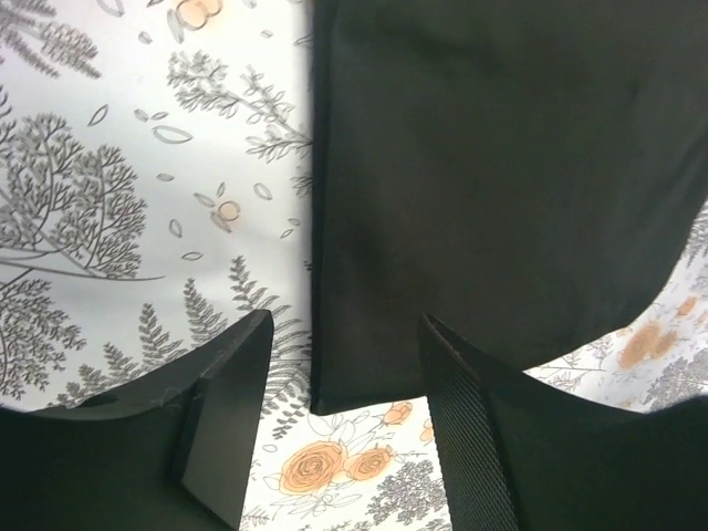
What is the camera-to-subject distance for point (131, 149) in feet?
0.443

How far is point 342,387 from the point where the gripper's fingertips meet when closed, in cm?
7.3

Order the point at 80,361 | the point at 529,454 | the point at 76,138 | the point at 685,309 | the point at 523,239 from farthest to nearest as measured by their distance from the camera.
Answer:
1. the point at 685,309
2. the point at 523,239
3. the point at 80,361
4. the point at 76,138
5. the point at 529,454

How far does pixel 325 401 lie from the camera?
0.212 metres

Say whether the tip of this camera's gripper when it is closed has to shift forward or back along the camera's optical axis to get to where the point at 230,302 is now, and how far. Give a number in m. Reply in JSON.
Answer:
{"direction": "forward", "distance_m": 0.025}

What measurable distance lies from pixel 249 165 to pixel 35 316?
88 mm

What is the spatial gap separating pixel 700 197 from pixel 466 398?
300 mm

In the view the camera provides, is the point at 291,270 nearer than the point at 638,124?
Yes

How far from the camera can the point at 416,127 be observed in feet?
0.575

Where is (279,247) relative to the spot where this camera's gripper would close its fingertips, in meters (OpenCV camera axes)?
(-0.025, -0.027, 0.023)

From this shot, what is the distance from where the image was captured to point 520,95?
0.188 m

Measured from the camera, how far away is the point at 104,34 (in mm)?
120

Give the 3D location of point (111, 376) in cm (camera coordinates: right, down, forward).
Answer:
(-9.0, 4.1, 16.5)

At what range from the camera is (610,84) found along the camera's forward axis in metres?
0.205

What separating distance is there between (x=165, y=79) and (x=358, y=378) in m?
0.152

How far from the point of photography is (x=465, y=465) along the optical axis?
89 mm

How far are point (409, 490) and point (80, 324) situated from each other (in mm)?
241

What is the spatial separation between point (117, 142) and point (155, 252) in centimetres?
3.9

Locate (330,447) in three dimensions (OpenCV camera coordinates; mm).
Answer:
(-8, 99, 241)

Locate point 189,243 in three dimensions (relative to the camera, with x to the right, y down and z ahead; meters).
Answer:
(-0.056, -0.009, 0.156)

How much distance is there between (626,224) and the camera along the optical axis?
10.33 inches

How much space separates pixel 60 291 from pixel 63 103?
6.1 centimetres

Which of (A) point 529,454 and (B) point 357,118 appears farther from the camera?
(B) point 357,118

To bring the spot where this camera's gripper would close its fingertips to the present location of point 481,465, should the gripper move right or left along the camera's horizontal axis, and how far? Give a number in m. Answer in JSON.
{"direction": "right", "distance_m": 0.026}

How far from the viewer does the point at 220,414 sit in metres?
0.093

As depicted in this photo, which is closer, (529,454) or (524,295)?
(529,454)

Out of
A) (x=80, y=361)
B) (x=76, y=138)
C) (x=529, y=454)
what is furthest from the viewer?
(x=80, y=361)
